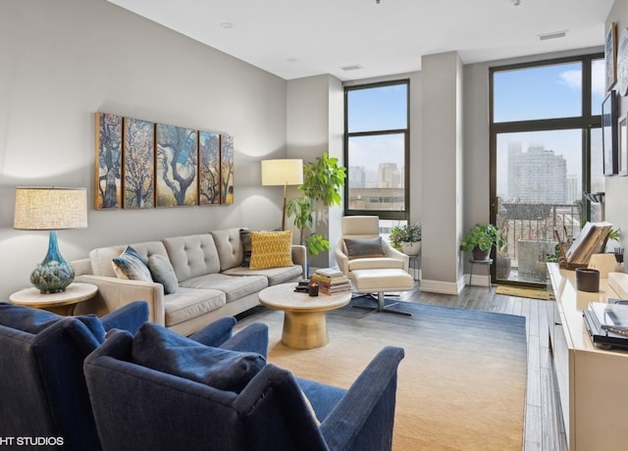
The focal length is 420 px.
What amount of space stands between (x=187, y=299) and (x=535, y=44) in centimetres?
471

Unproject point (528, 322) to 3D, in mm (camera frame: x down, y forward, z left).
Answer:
(932, 4086, -2067)

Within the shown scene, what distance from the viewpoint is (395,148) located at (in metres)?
6.22

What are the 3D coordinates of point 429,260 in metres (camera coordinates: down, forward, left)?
(0.45, 5.45, -1.48)

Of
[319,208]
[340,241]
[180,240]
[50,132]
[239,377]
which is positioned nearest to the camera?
[239,377]

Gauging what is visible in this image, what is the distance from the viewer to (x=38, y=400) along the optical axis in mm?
1360

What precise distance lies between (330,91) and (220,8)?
95.7 inches

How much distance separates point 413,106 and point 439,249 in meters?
2.11

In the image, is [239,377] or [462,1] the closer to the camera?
[239,377]

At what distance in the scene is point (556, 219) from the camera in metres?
5.36

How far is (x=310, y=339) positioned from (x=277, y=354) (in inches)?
11.7

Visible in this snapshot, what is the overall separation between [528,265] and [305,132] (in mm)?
3537

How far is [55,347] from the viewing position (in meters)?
1.32

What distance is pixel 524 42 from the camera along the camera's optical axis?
4828 mm

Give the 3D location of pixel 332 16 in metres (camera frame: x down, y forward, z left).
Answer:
(-2.02, 4.09, -0.18)

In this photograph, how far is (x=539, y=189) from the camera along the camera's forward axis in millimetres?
5441

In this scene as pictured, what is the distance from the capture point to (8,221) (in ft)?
9.96

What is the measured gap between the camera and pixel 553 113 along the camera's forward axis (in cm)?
527

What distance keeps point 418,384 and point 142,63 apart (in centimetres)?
371

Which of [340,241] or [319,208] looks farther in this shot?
[319,208]

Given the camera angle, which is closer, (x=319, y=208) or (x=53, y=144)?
(x=53, y=144)

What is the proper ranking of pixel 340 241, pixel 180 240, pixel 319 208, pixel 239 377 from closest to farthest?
pixel 239 377, pixel 180 240, pixel 340 241, pixel 319 208

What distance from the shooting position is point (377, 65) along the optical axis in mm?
5660
